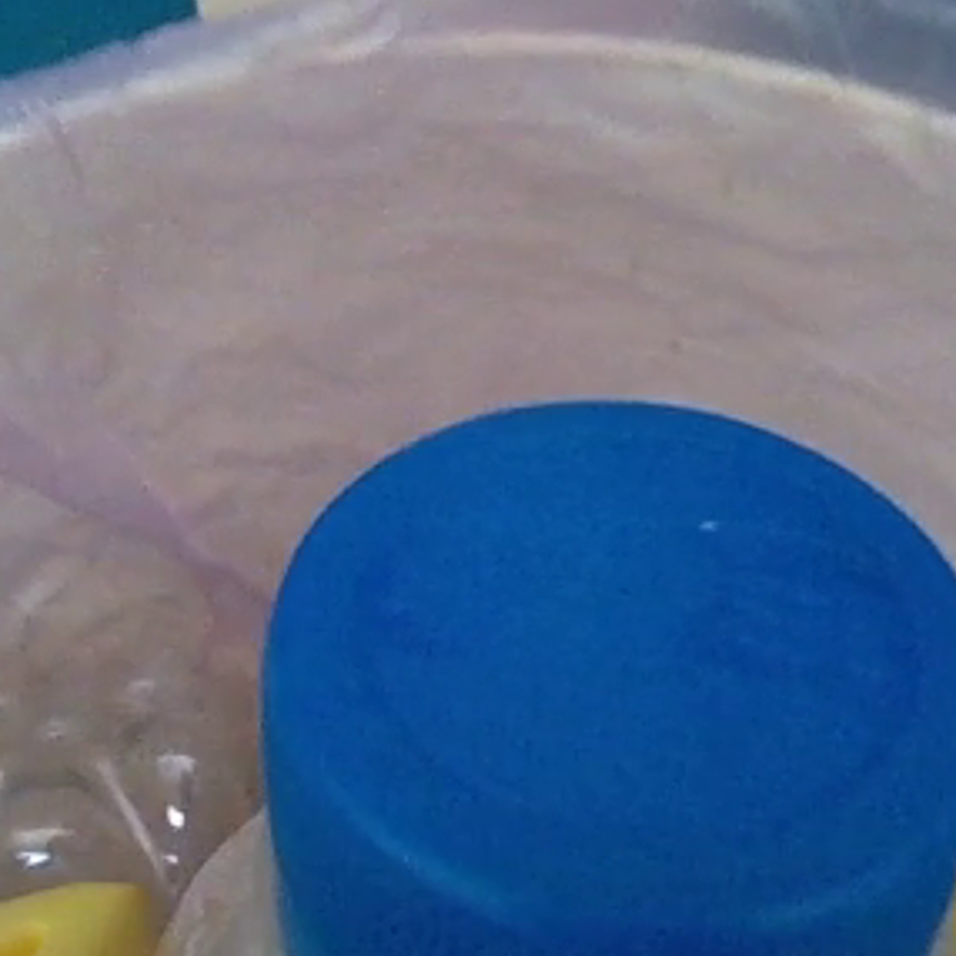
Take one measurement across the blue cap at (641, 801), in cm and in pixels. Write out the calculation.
Actual size ~ 3.9 cm
Opposite edges: (265, 683), (948, 897)
Size in pixels = sqrt((948 - 265)**2 + (897 - 683)**2) = 716 px
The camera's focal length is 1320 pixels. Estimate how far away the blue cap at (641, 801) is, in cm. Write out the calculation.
Distance = focal length * actual size / size in pixels = 1320 * 3.9 / 716 = 7.2 cm
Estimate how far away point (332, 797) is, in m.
0.069
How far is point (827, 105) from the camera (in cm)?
18.4
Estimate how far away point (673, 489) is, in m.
0.083
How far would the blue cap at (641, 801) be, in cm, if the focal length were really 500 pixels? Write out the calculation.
Distance = focal length * actual size / size in pixels = 500 * 3.9 / 716 = 2.7 cm
